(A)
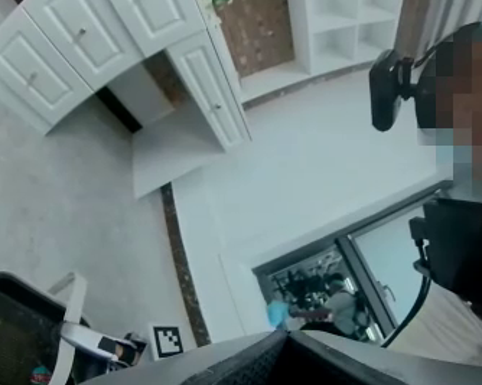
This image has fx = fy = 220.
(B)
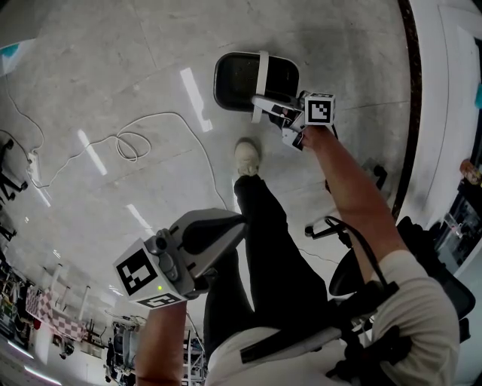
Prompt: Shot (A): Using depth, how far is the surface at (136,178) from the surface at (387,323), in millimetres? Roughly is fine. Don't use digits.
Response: One thousand seven hundred fifty-one millimetres

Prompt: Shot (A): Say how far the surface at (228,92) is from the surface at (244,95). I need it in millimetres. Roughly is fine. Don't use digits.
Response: Four hundred eighty-seven millimetres

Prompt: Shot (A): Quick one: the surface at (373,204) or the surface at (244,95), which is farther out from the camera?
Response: The surface at (244,95)

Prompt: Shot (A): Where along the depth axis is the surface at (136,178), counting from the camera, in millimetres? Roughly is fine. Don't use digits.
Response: One thousand two hundred eighty-five millimetres

